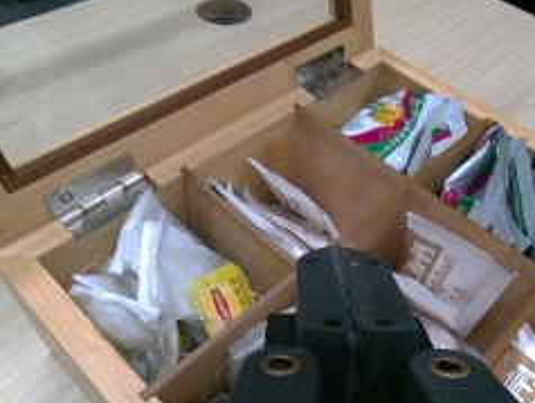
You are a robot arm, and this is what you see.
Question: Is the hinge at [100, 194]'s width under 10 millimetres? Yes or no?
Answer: no

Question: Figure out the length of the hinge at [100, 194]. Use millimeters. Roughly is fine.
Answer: 37 millimetres

